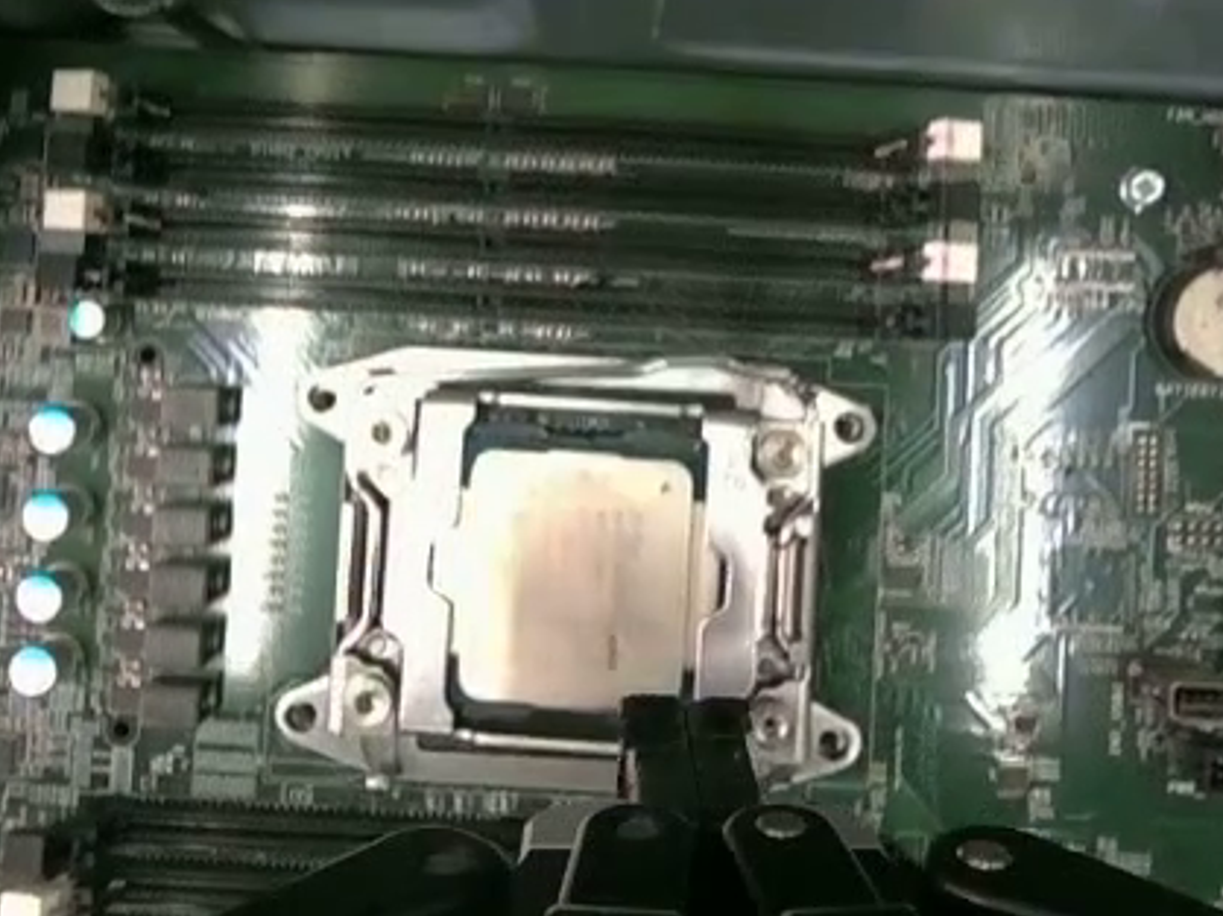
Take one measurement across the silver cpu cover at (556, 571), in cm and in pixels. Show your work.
Physical span: about 8.2 cm
Endpoints: (341, 561), (814, 583)
Apparent span = sqrt((814 - 341)^2 + (583 - 561)^2) = 474 px
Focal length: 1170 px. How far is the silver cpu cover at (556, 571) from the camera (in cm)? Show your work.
Distance = focal length * physical span / apparent span = 1170 * 8.2 / 474 = 20.2 cm
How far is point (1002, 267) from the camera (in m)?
0.210
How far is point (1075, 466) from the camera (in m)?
0.209
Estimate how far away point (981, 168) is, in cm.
21.2
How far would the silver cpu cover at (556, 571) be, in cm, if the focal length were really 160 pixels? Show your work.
Distance = focal length * physical span / apparent span = 160 * 8.2 / 474 = 2.8 cm
